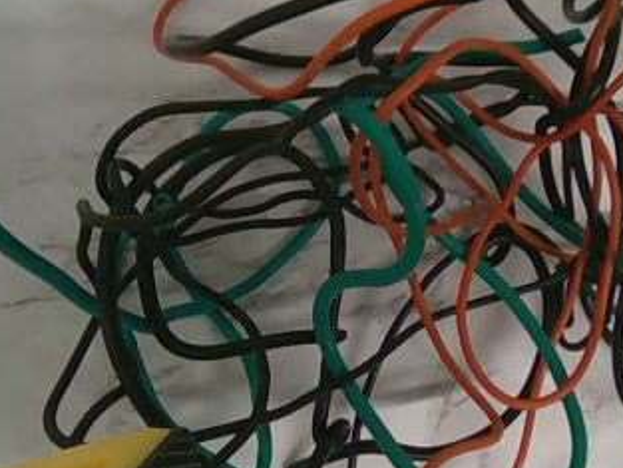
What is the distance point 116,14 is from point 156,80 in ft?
0.048

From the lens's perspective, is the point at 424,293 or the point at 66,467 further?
the point at 424,293

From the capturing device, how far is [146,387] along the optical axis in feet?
0.480

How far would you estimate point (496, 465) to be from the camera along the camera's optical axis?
173 millimetres

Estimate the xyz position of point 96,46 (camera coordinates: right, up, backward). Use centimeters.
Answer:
(-4.1, 3.7, -15.8)

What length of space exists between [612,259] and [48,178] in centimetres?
11.4

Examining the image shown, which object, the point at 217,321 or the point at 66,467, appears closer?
the point at 66,467

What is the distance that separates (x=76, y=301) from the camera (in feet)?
0.502

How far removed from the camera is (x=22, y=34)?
0.155m

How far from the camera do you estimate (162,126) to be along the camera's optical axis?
160 millimetres

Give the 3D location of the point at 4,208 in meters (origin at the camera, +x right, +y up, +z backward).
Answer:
(-0.056, 0.005, -0.153)

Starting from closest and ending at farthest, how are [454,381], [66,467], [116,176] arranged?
1. [66,467]
2. [116,176]
3. [454,381]

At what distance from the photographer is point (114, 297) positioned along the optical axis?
0.139 m

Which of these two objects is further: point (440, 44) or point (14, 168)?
point (440, 44)

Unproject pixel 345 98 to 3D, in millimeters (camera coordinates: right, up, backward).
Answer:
(6, 22, -129)

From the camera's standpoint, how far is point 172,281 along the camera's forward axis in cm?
15.9

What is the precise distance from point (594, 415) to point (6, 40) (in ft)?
0.493

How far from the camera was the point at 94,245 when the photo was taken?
156 millimetres

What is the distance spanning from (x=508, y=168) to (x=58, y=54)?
0.092 metres

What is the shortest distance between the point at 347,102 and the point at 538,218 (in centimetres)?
6.6

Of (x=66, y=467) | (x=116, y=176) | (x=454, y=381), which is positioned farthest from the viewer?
(x=454, y=381)

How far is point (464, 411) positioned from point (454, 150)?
5.8cm

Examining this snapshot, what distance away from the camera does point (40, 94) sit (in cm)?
15.6
